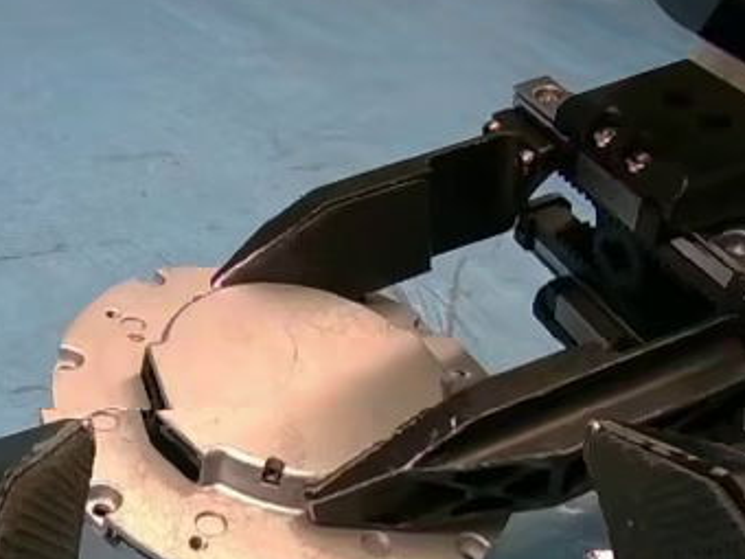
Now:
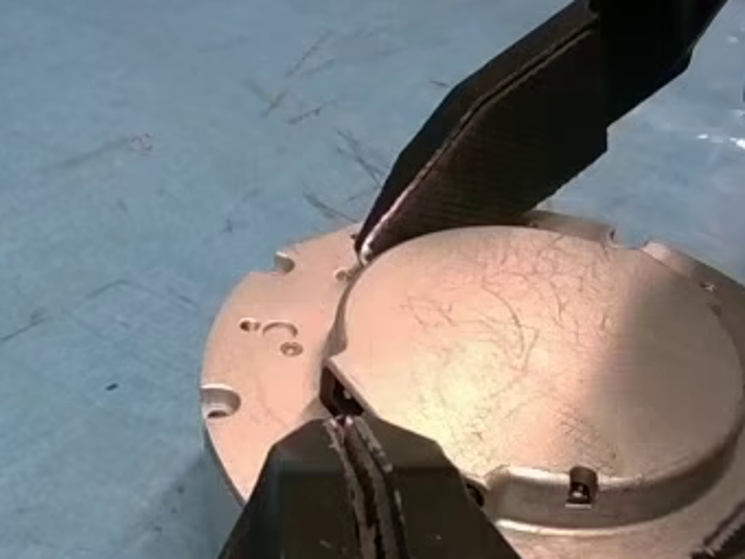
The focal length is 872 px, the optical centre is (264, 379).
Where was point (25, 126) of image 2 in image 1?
[93, 126]
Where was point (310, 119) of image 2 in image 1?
[305, 171]
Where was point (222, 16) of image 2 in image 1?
[269, 85]
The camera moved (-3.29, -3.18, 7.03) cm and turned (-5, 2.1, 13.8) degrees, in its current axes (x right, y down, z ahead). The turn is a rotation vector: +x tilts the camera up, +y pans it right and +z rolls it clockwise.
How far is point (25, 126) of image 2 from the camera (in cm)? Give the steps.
Match in image 1: (93, 126)
Lens distortion: small
With the camera's turn undone = (93, 126) rotated by (5, -2.1, -13.8) degrees = (-12, 94)
Disparity in x = -12 - 25 = -37 px
Pixels from centre = -12 - 264 = -276 px
Depth = (focal length * move right - pixels from centre * move ahead) / disparity = (872 * (-3.29) - (-276) * 7.03) / (-37) = (-2868.88 - (-1940.28)) / (-37) = -928.6 / (-37) = 25.1 cm
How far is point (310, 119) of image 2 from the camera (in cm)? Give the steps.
Match in image 1: (305, 171)
Lens distortion: small
With the camera's turn undone = (305, 171) rotated by (5, -2.1, -13.8) degrees = (213, 89)
Disparity in x = 213 - 310 = -97 px
Pixels from centre = 213 - 264 = -51 px
Depth = (focal length * move right - pixels from centre * move ahead) / disparity = (872 * (-3.29) - (-51) * 7.03) / (-97) = (-2868.88 - (-358.53)) / (-97) = -2510.35 / (-97) = 25.9 cm
